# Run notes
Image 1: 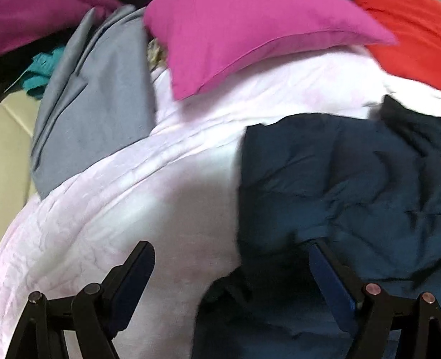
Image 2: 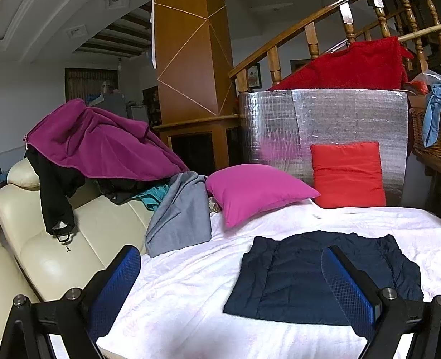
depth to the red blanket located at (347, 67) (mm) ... 925
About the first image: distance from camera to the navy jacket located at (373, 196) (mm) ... 132
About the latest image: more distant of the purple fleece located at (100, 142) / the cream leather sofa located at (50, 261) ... purple fleece
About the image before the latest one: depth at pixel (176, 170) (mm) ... 244
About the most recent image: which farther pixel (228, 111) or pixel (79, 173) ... pixel (228, 111)
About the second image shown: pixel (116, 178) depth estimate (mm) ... 721
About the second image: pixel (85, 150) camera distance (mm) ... 656
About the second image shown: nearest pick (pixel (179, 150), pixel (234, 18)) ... pixel (179, 150)
